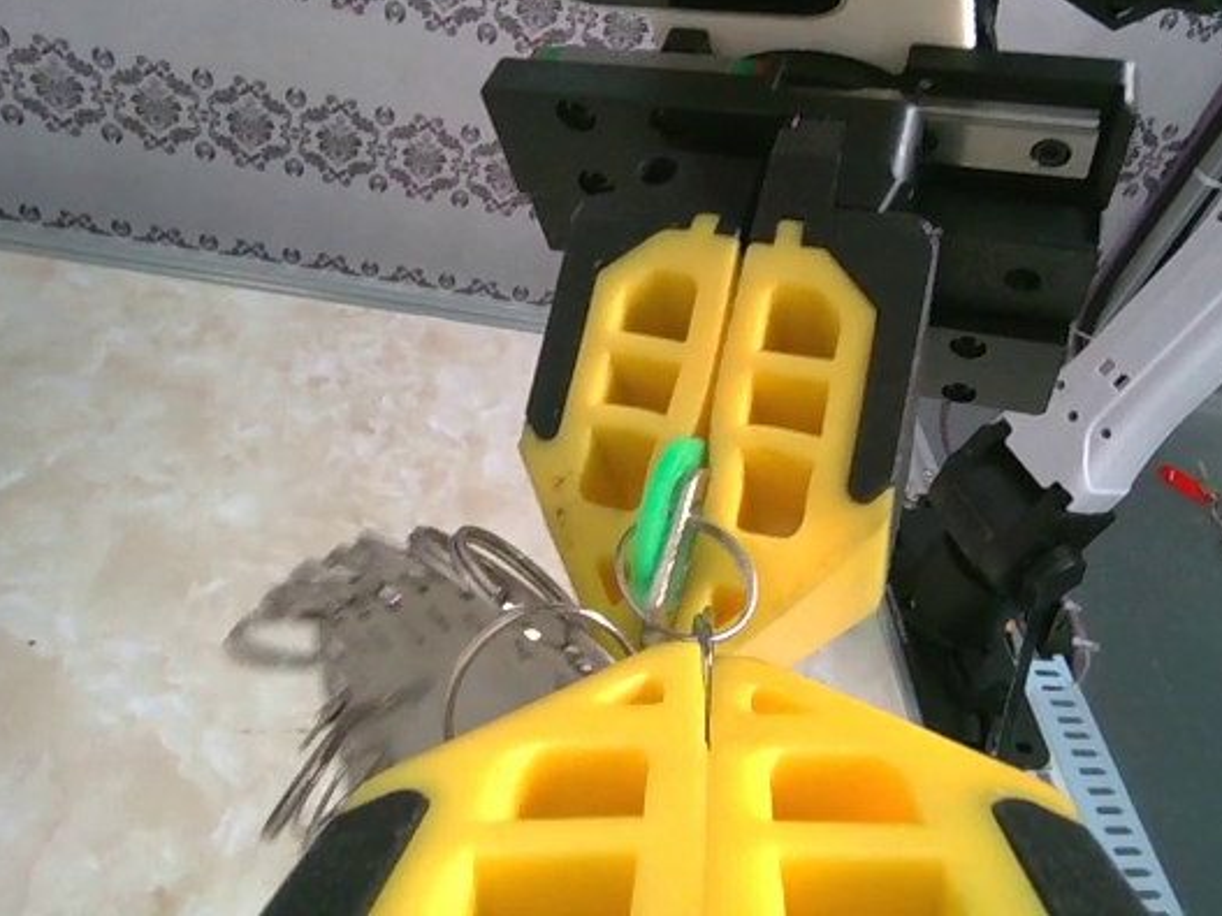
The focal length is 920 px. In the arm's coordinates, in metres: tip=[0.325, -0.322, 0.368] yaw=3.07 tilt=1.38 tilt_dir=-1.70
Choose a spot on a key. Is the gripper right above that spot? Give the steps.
Key: pixel (666, 506)
Spot straight below the gripper: below the image
Offset right in the image ≈ -0.006 m
Offset up in the image ≈ 0.025 m
Image right, in the arm's axes = (cos(yaw), sin(yaw)) = (cos(3.07), sin(3.07)) = (-0.997, 0.072)
Image up, in the arm's axes = (-sin(yaw), cos(yaw)) = (-0.072, -0.997)
Move = offset right × image right + offset up × image up = -0.006 × (-0.997, 0.072) + 0.025 × (-0.072, -0.997) = (0.004, -0.025) m
Target = tip + move = (0.325, -0.322) + (0.004, -0.025) = (0.329, -0.347) m
Length of the move = √(0.004² + (-0.025)²) = 0.025 m
Lined up (within 0.02 m)? 0.025 ≥ 0.02, so no
